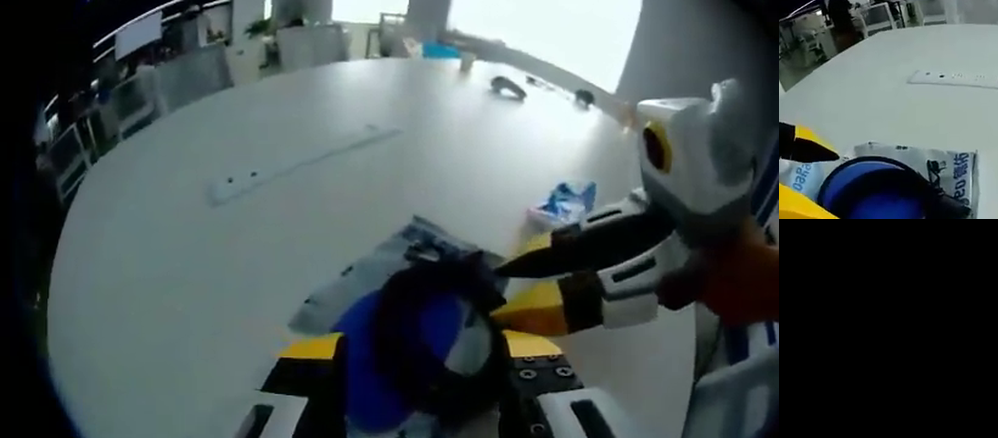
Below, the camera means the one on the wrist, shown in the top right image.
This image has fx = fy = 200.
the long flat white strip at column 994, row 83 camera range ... 11.8 inches
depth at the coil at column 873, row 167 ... 7.0 inches
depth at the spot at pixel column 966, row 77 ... 13.4 inches
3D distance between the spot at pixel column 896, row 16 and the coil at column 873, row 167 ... 118.8 inches
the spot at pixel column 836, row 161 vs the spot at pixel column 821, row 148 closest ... the spot at pixel column 821, row 148
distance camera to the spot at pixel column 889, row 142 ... 9.6 inches
